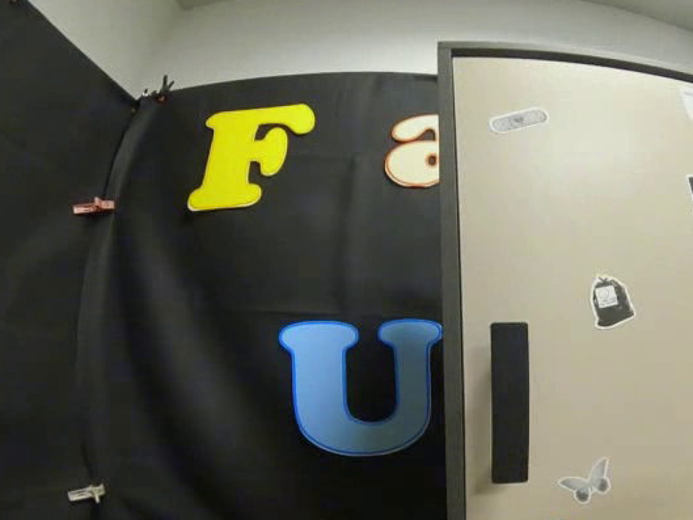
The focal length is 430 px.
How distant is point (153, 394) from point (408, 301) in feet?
1.991

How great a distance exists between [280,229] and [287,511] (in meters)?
0.677

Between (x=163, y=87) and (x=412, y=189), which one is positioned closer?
(x=412, y=189)

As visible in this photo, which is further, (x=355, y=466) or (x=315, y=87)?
(x=315, y=87)

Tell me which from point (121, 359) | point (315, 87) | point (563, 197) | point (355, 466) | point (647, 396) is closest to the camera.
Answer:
point (647, 396)

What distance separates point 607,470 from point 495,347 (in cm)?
16.6

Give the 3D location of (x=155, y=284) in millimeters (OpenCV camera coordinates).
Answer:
(-435, 44, 880)

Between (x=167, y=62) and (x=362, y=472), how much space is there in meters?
1.437

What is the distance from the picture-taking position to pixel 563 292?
32.0 centimetres

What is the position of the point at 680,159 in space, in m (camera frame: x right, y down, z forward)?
(0.335, -0.143, 0.328)

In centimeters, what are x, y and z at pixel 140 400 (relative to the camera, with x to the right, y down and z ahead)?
(-48.5, 32.4, 82.4)

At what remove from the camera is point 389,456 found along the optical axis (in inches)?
28.72

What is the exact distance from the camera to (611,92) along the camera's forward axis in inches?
14.60

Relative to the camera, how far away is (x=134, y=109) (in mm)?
1058

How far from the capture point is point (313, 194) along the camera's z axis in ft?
3.020

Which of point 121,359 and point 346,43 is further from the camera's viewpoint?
point 346,43

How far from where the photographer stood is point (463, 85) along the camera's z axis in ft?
1.345

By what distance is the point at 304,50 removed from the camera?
3.715 ft

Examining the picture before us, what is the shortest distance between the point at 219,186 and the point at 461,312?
76.5 centimetres

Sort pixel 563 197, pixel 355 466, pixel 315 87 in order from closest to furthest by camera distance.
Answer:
pixel 563 197
pixel 355 466
pixel 315 87

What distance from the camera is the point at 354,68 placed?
1098 millimetres

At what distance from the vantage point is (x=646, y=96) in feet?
1.185

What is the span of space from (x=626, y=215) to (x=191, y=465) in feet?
3.077
